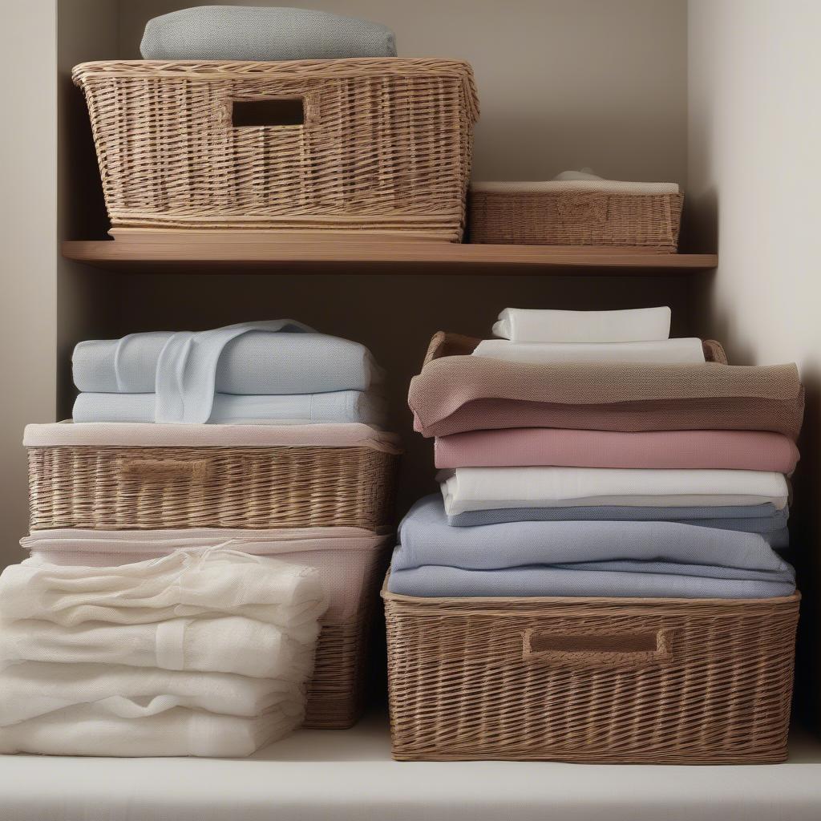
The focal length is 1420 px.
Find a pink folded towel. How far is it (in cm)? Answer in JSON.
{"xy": [620, 450], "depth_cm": 137.3}
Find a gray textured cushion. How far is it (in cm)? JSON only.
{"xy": [263, 35], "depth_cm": 160.8}
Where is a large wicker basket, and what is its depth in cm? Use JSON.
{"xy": [589, 680], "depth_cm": 135.1}
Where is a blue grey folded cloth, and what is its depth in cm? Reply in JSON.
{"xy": [581, 558], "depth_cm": 135.0}
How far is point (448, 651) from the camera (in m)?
1.36
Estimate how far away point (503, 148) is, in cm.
187.0
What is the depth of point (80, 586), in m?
1.35
